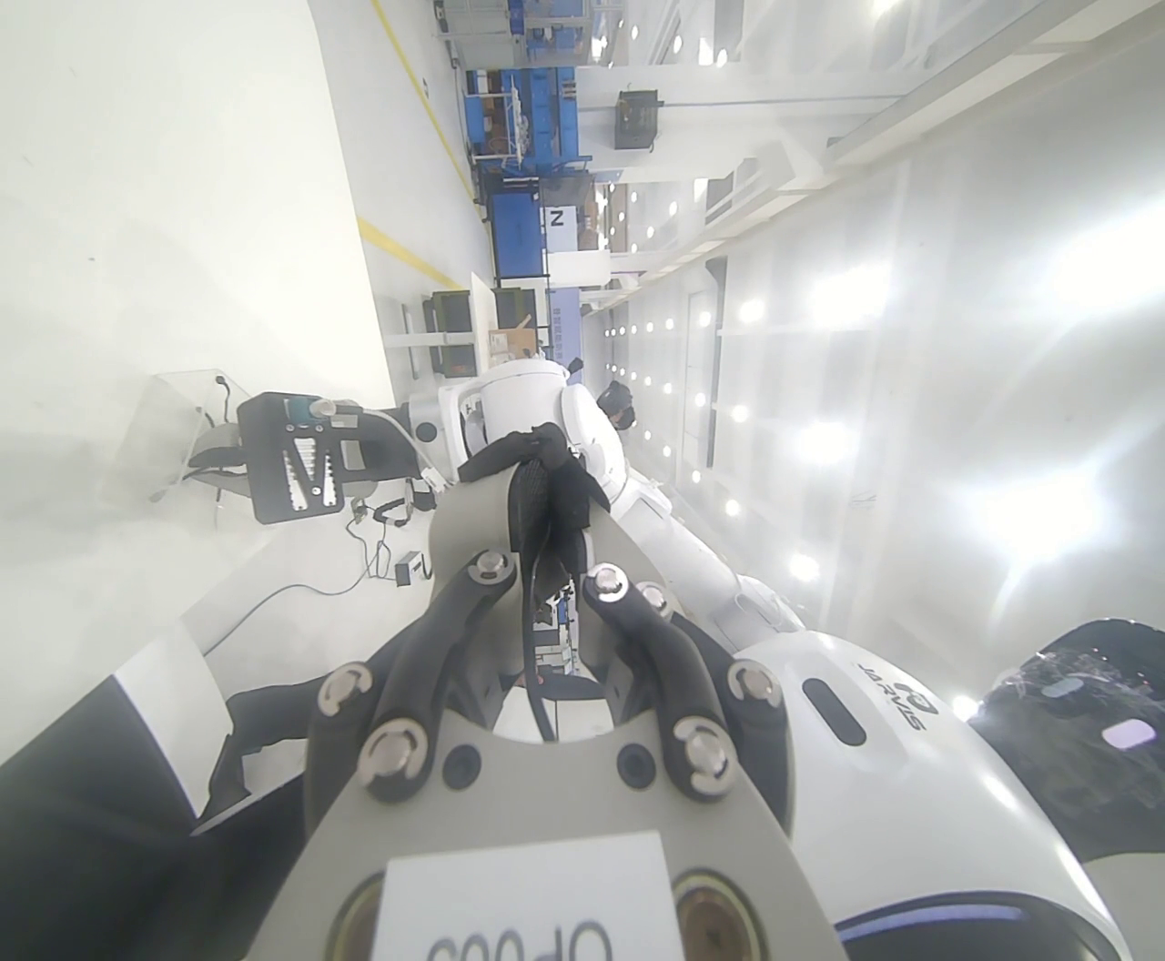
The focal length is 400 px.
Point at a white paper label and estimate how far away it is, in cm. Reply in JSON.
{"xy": [592, 899], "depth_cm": 4.9}
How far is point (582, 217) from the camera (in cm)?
609.7
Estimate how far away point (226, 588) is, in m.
1.14
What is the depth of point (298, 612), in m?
1.43
